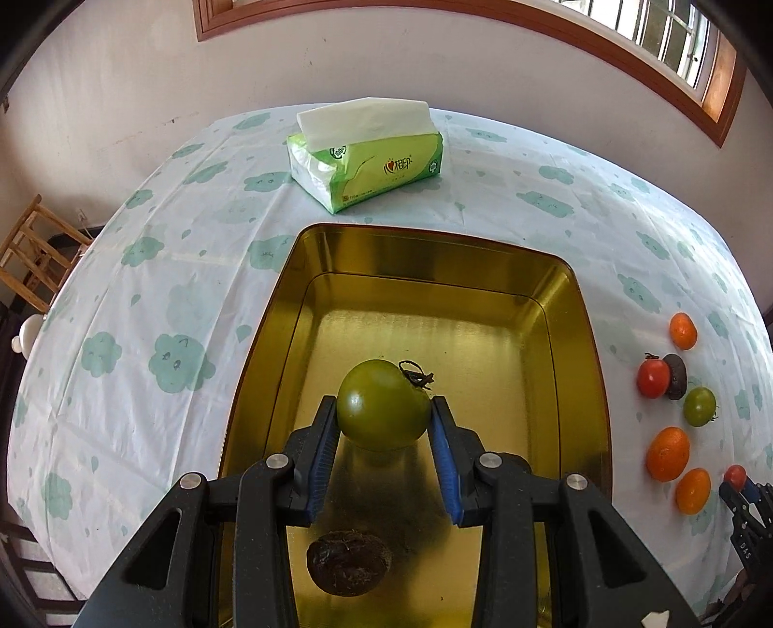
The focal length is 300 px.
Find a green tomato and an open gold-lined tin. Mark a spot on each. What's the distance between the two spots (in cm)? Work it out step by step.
Green tomato: at (382, 410), depth ≈ 10.7 cm
Open gold-lined tin: at (270, 308), depth ≈ 14.0 cm
Difference in the image plane ≈ 6.9 cm
Depth difference = 14.0 - 10.7 = 3.3 cm
Total distance = √(difference in the image plane² + depth difference²) = √(6.9² + 3.3²) = 7.6 cm
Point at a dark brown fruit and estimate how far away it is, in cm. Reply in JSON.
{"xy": [350, 563], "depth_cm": 10.0}
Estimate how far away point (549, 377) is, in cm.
17.7
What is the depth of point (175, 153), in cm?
36.0
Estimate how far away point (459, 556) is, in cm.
12.3
